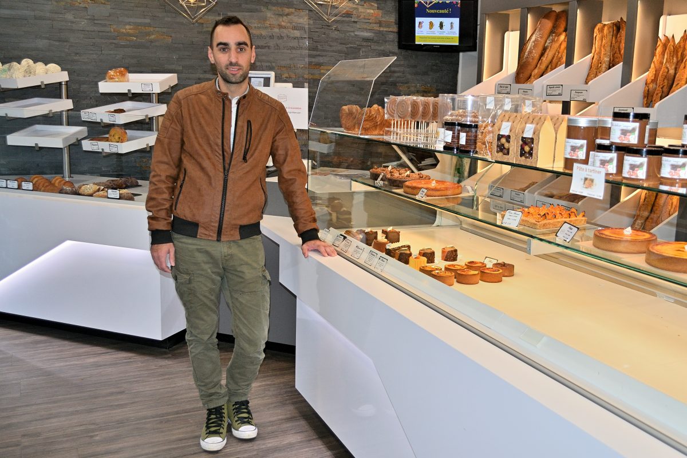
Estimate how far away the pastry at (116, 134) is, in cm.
371.1
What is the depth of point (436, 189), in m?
2.238
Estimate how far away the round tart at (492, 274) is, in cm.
202.7
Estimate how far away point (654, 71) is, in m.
3.057
